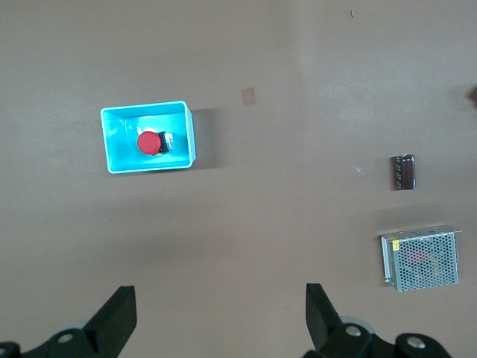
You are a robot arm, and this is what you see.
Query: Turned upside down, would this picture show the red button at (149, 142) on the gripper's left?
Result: no
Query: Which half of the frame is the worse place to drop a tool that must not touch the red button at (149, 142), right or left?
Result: left
